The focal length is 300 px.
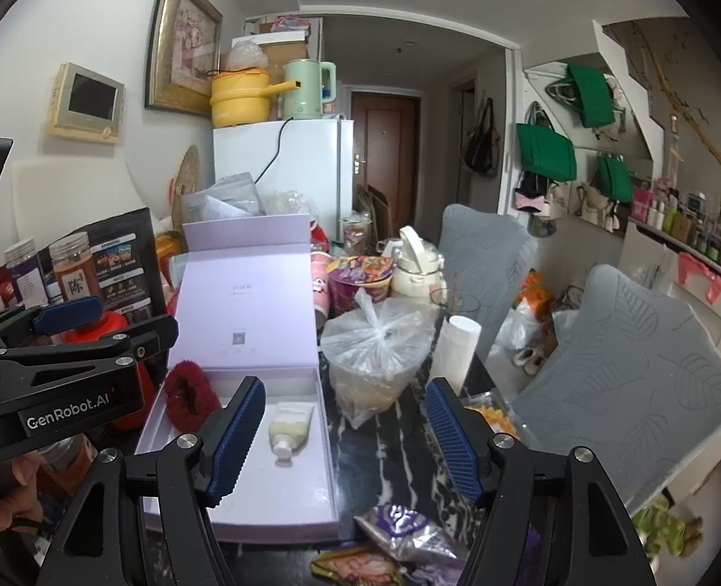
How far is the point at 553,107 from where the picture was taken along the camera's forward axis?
1.458 m

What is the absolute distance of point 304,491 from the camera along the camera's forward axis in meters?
0.273

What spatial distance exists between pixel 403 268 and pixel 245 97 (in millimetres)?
822

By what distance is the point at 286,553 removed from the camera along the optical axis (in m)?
0.202

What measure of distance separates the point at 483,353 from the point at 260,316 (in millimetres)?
547

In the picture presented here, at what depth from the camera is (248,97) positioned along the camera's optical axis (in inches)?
31.61

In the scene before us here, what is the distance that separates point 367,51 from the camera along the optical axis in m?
1.910

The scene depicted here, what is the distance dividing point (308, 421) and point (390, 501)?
0.147 meters

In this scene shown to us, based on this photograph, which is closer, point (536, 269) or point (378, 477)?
point (378, 477)

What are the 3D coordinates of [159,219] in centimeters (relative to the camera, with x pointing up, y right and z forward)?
(22.3, -58.3, 70.3)

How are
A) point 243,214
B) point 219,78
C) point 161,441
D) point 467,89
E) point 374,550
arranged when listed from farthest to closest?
point 467,89 > point 219,78 > point 243,214 > point 161,441 > point 374,550

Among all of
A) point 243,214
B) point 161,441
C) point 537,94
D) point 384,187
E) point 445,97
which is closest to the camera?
point 161,441

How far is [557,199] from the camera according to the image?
5.467ft

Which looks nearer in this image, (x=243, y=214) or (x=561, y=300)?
(x=243, y=214)

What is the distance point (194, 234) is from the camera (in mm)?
453

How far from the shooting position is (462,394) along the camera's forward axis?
427mm

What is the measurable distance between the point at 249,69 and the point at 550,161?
1.681 metres

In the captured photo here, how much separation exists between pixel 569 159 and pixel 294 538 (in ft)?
7.110

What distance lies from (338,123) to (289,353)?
0.866 meters

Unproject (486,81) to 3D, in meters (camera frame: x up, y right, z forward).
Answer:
(1.664, 1.013, 1.731)

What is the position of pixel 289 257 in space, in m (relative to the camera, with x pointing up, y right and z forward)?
(0.061, -0.121, 0.488)

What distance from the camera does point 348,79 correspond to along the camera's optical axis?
291.2 cm

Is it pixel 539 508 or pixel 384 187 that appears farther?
pixel 384 187
